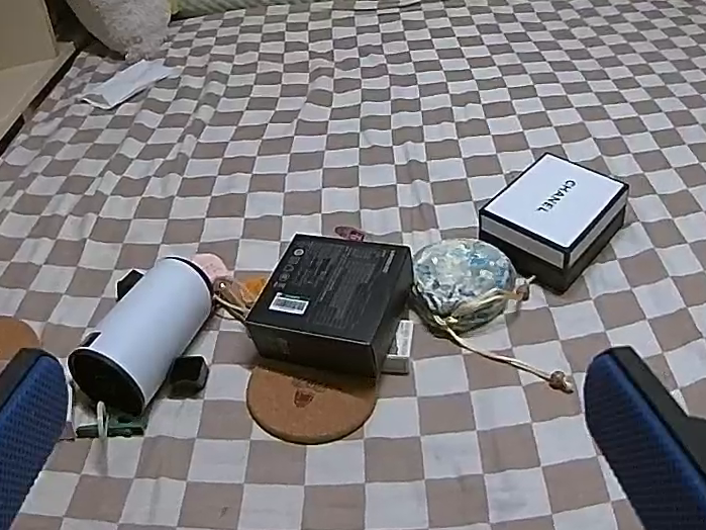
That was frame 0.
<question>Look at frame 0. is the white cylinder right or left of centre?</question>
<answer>left</answer>
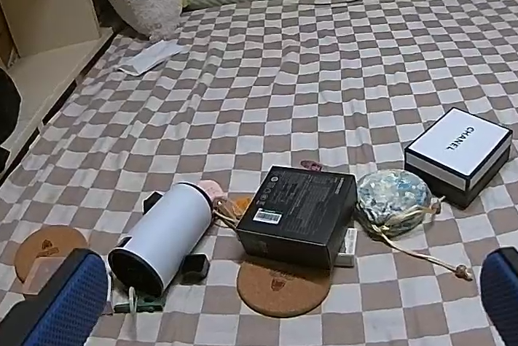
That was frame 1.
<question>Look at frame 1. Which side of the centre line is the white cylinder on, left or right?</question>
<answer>left</answer>
